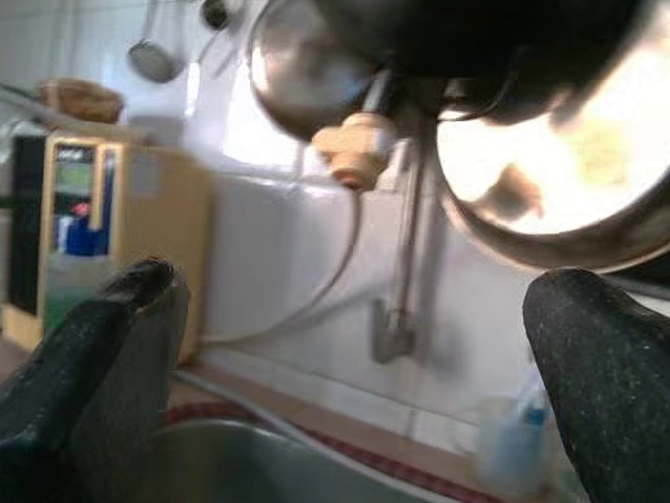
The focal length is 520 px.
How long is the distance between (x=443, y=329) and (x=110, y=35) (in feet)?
2.17

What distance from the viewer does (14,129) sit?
649 millimetres

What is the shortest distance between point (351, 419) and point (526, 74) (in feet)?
1.37

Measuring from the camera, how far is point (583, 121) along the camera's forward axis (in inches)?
17.22

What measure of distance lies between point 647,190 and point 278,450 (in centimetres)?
43.6

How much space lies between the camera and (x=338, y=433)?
0.58 metres

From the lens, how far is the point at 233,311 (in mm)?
699

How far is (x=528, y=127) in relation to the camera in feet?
1.53

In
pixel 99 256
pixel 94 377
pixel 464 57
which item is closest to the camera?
pixel 94 377

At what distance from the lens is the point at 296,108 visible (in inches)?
20.44

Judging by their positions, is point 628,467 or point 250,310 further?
point 250,310

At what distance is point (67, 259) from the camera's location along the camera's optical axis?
47.7 centimetres

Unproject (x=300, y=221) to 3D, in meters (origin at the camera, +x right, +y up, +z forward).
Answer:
(-0.044, 0.039, 0.652)

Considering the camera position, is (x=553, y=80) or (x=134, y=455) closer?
(x=134, y=455)

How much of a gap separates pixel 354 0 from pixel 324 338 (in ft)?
1.26

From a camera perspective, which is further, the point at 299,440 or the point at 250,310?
the point at 250,310

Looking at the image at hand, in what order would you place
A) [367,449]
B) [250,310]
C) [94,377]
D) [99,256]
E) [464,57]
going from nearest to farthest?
1. [94,377]
2. [464,57]
3. [99,256]
4. [367,449]
5. [250,310]

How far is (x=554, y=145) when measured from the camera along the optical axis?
0.45 meters

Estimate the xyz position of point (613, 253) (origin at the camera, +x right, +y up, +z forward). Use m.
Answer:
(0.240, -0.002, 0.454)

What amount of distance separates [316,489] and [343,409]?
109mm

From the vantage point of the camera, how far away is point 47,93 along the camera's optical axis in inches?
25.05

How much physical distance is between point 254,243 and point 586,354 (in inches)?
24.42

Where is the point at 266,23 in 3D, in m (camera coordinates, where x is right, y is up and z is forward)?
(-0.070, 0.230, 0.520)
